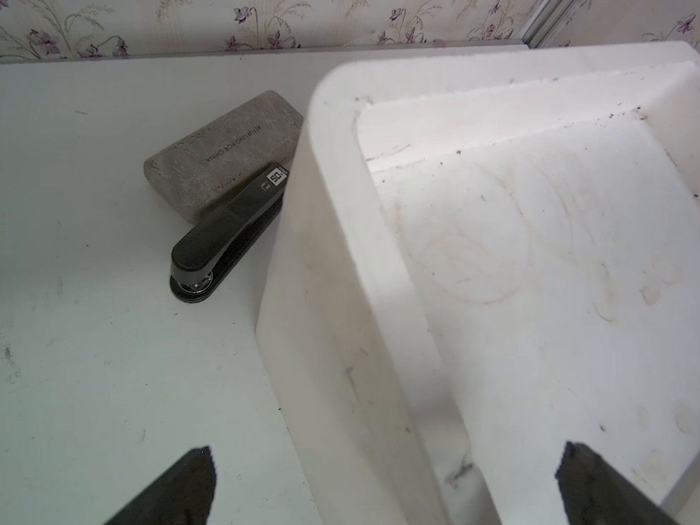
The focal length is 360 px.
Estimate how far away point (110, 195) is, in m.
0.329
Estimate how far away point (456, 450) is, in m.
0.092
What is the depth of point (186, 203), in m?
0.323
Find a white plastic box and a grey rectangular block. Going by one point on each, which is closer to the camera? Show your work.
White plastic box: pixel (532, 283), depth ≈ 15.3 cm
Grey rectangular block: pixel (207, 166), depth ≈ 33.8 cm
Compare the depths: 15.3 < 33.8
Closer to the camera: white plastic box
